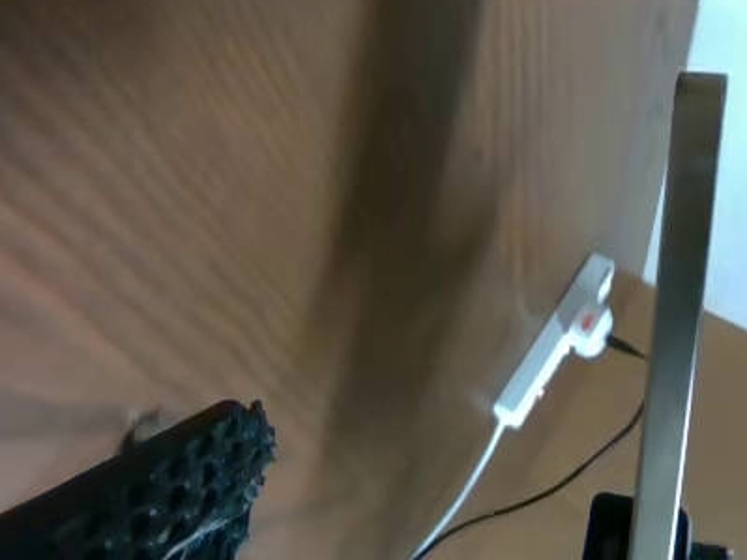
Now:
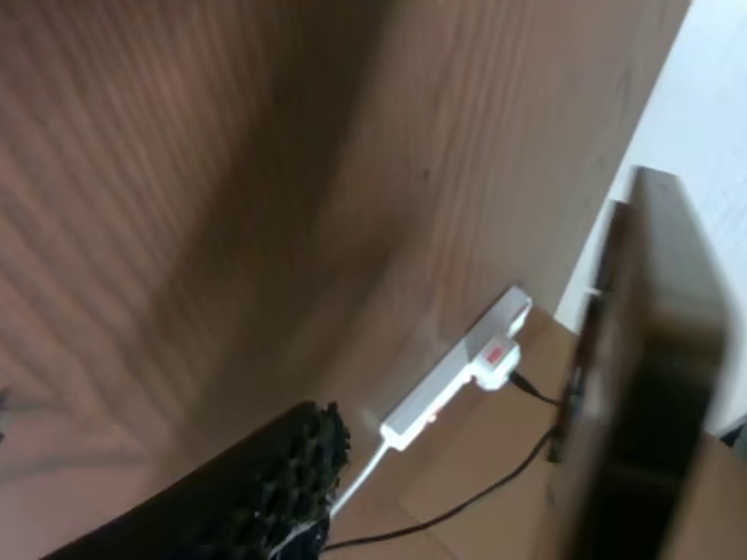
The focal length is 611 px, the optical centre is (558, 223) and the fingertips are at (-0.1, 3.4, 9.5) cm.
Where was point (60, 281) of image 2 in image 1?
[175, 307]
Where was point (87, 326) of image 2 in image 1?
[207, 344]
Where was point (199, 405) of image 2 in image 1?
[326, 409]
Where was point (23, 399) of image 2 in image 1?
[170, 414]
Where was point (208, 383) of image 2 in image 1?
[334, 392]
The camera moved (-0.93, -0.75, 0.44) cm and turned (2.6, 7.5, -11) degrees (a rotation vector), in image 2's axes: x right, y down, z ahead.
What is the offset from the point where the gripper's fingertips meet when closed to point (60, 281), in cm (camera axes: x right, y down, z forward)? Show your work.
Match in image 1: (175, 307)
Lens distortion: small
With the camera's turn undone = (175, 307) rotated by (-2.6, -7.5, 11) degrees = (38, 254)
Parallax in y = 254 - 281 = -27 px
Pixels from centre = 254 - 223 = 31 px
Depth = (focal length · move down - pixels from centre · move ahead) / parallax = (611 · (-0.75) - 31 · 0.44) / (-27) = (-458.25 - 13.64) / (-27) = -471.89 / (-27) = 17.5 cm
Right of the camera ≈ -14.5 cm
Down from the camera ≈ 1.7 cm
From the fingertips = (right, down, depth) - fingertips = (-14.5, 1.7, 17.5) - (-0.1, 3.4, 9.5) = (-14.4, -1.7, 8.0) cm
Would the fingertips close on that exact spot? no
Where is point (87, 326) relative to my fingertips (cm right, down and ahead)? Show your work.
Match in image 1: (207, 344)
Lens distortion: small
With the camera's turn undone = (207, 344) rotated by (-2.6, -7.5, 11) degrees = (66, 301)
Parallax in y = 301 - 326 = -25 px
Pixels from centre = 301 - 223 = 78 px
Depth = (focal length · move down - pixels from centre · move ahead) / parallax = (611 · (-0.75) - 78 · 0.44) / (-25) = (-458.25 - 34.32) / (-25) = -492.57 / (-25) = 19.7 cm
Right of the camera ≈ -15.4 cm
Down from the camera ≈ 3.4 cm
From the fingertips = (right, down, depth) - fingertips = (-15.4, 3.4, 19.7) - (-0.1, 3.4, 9.5) = (-15.3, 0.0, 10.2) cm
Would the fingertips close on that exact spot? no
